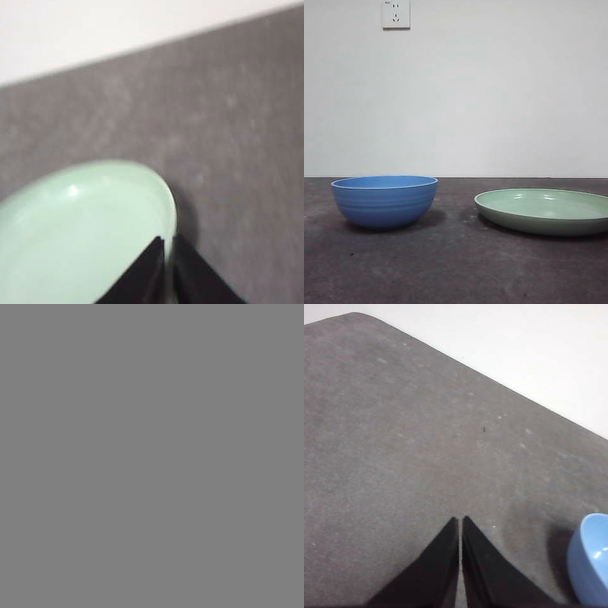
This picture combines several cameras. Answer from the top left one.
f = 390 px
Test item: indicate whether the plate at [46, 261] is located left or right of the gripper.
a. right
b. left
b
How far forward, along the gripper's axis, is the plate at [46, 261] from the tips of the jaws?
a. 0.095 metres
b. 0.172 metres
b
